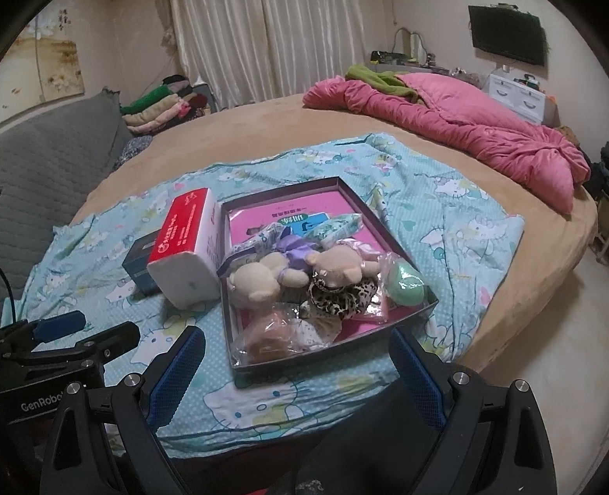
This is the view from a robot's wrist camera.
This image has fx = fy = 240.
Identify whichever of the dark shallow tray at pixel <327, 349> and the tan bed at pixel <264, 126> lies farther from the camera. tan bed
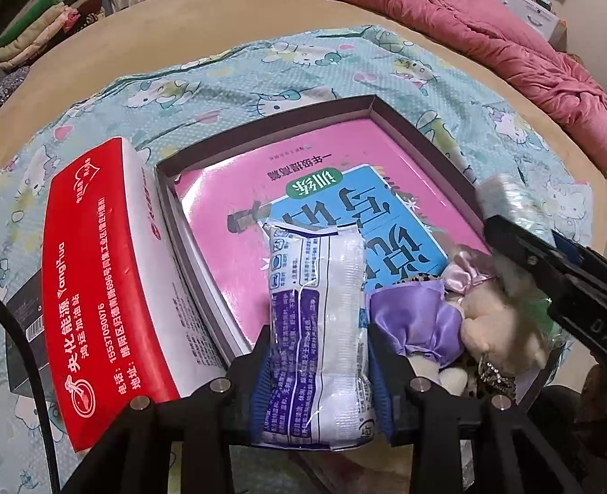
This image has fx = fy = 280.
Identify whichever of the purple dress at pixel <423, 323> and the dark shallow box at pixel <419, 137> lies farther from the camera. dark shallow box
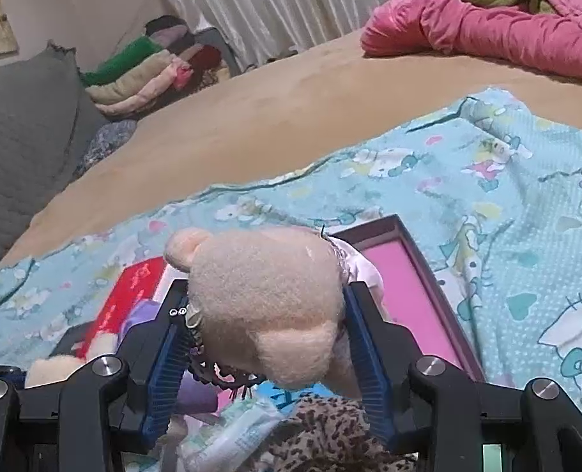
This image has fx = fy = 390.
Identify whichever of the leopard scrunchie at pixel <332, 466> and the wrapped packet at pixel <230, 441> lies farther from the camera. wrapped packet
